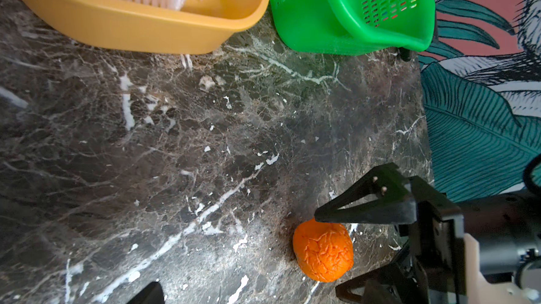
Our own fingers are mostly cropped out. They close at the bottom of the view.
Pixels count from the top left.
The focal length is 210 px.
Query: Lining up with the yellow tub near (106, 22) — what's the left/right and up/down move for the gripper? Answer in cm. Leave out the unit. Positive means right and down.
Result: (-8.3, -10.7)
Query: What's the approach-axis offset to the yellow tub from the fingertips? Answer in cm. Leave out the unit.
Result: 7.1
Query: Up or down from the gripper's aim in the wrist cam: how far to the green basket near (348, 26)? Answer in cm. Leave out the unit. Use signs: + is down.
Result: -11.5
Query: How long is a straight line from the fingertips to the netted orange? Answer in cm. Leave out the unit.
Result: 10.9
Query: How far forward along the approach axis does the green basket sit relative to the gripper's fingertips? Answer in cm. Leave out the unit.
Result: 14.4
